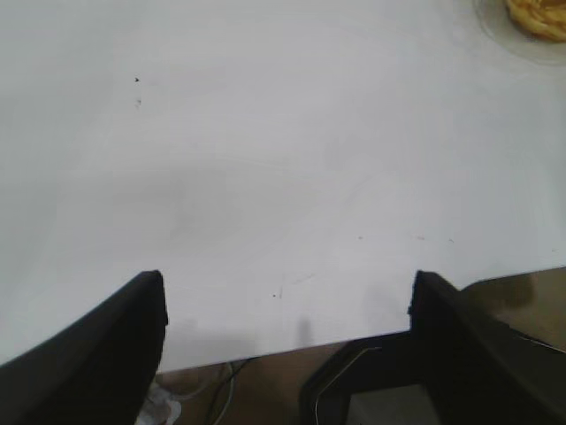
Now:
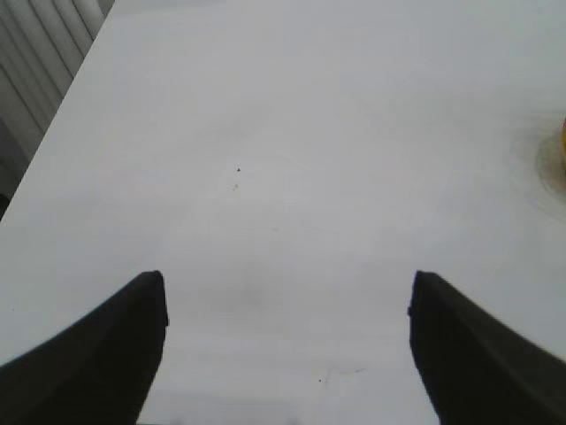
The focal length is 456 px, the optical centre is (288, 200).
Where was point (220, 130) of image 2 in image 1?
[102, 28]
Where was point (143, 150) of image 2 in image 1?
[13, 73]
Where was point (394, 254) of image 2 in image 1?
[331, 143]
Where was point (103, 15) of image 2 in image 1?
out of view
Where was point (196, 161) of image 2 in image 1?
[82, 75]
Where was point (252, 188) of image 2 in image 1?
[157, 96]
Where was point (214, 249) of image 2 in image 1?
[130, 179]
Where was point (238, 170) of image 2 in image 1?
[137, 80]
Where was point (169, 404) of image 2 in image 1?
hidden
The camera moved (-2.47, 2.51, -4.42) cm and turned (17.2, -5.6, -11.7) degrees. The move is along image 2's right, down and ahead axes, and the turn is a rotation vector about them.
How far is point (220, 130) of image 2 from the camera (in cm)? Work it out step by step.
In image 1: (102, 28)
Lens distortion: small
With the camera's turn undone = (102, 28) rotated by (-17.2, 5.6, 11.7) degrees = (184, 149)
Shift in x = 184 − 220 = -36 px
Pixels from centre = 184 − 288 = -104 px
Depth = (focal length × move right − pixels from centre × move ahead) ÷ shift = (456 × (-2.47) − (-104) × (-4.42)) ÷ (-36) = (-1126.32 − 459.68) ÷ (-36) = -1586 ÷ (-36) = 44.1 cm
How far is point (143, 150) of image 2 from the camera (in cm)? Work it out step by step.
In image 1: (13, 73)
Lens distortion: small
With the camera's turn undone = (13, 73) rotated by (-17.2, 5.6, 11.7) degrees = (97, 172)
Shift in x = 97 − 143 = -46 px
Pixels from centre = 97 − 288 = -191 px
Depth = (focal length × move right − pixels from centre × move ahead) ÷ shift = (456 × (-2.47) − (-191) × (-4.42)) ÷ (-46) = (-1126.32 − 844.22) ÷ (-46) = -1970.54 ÷ (-46) = 42.8 cm
